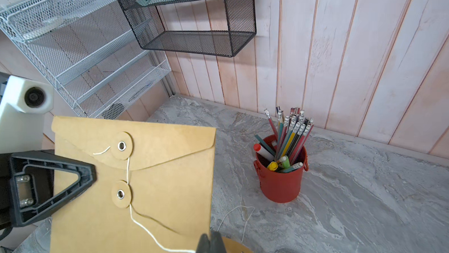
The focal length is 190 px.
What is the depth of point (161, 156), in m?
0.16
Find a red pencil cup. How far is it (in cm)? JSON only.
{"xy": [280, 185], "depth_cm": 38.8}
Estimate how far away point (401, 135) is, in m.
0.46
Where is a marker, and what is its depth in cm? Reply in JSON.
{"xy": [297, 165], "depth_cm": 32.3}
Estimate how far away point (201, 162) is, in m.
0.15
